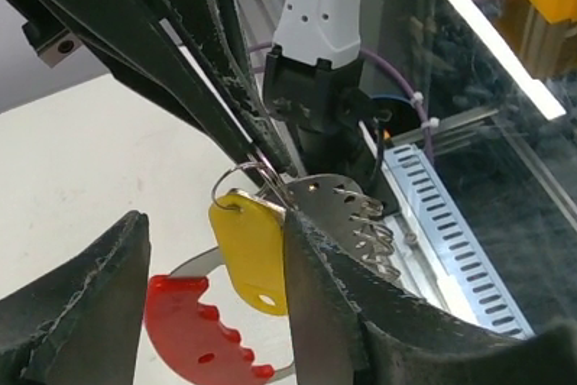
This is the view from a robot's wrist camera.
[INFO] the yellow tag left/right from fingers: 0.008 meters to the right
